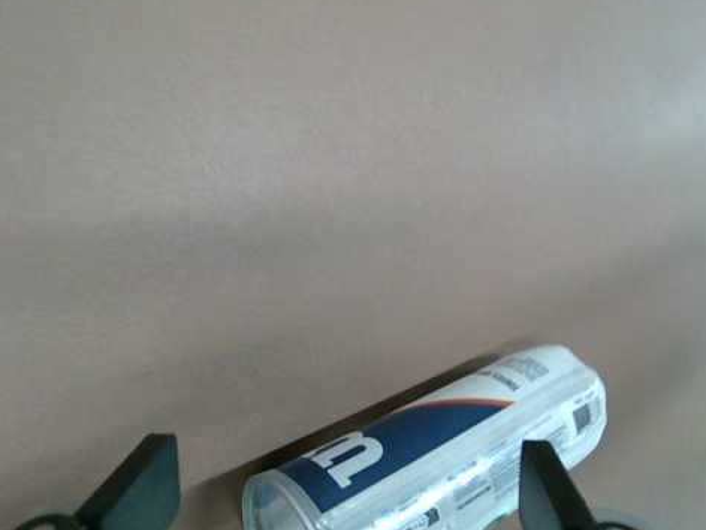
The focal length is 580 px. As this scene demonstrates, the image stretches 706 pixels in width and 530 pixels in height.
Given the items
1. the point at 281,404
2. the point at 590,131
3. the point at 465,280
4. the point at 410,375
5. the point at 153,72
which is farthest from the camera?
the point at 590,131

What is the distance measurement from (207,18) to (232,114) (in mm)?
44

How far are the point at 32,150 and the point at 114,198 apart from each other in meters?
0.03

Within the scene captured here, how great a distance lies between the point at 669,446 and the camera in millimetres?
531

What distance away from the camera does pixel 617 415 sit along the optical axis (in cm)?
47.4

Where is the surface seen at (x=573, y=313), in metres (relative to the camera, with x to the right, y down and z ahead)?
(0.170, 0.037, 0.437)

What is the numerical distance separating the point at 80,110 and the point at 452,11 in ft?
0.78

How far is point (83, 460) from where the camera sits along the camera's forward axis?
0.23 metres

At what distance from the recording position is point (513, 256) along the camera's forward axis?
39.6cm

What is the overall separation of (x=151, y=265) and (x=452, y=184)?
19.1cm

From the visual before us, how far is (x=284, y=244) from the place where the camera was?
289 mm

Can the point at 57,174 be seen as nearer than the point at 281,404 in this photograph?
Yes

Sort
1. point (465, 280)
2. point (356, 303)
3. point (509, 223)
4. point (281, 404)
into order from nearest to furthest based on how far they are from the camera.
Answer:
point (281, 404) → point (356, 303) → point (465, 280) → point (509, 223)

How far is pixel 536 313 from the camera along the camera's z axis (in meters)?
0.41

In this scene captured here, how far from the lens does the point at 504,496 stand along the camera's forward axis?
0.925ft

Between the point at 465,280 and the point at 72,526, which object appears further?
the point at 465,280

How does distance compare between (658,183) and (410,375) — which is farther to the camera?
(658,183)

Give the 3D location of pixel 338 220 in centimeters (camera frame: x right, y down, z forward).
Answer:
(-0.7, -2.3, 30.8)

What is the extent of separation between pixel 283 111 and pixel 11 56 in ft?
0.38

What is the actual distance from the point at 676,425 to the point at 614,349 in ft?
0.47

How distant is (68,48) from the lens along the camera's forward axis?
0.23m

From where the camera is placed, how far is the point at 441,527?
0.26 metres

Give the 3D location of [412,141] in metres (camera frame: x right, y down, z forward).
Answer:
(0.035, -0.073, 0.340)
